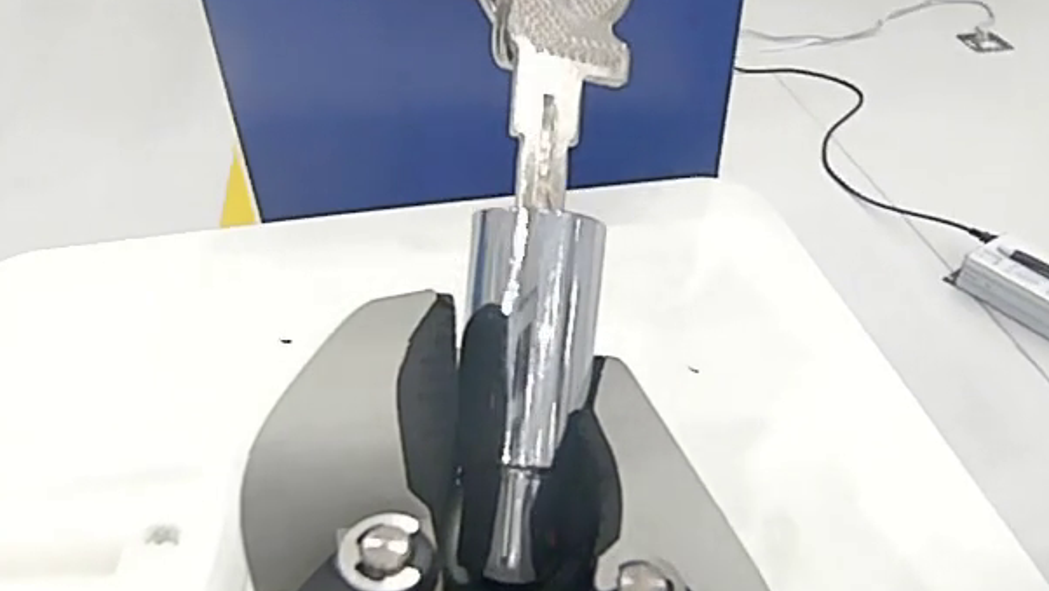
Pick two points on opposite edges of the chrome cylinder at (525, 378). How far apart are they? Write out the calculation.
Actual size ≈ 5.0 cm
Opposite edges: (506, 583), (541, 208)
Size in pixels = √((541 − 506)² + (583 − 208)²) = 377 px
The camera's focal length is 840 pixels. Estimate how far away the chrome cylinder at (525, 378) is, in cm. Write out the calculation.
Depth = focal length × actual size / size in pixels = 840 × 5.0 / 377 = 11.1 cm
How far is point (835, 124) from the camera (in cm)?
200.0
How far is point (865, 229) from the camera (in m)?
1.693
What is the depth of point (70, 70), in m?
2.291
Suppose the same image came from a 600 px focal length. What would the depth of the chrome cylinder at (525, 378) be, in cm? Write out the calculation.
Depth = focal length × actual size / size in pixels = 600 × 5.0 / 377 = 8.0 cm
